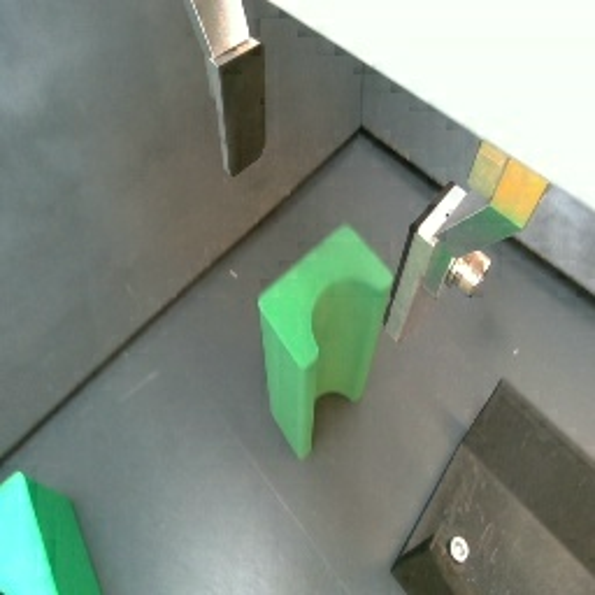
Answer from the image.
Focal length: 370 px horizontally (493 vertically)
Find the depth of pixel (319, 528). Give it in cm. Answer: 22.1 cm
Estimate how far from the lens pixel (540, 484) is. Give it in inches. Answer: 8.3 in
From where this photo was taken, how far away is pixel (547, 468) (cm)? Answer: 21.0 cm
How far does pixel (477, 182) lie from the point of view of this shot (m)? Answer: 0.097 m
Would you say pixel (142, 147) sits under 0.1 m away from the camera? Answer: no
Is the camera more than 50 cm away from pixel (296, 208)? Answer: no
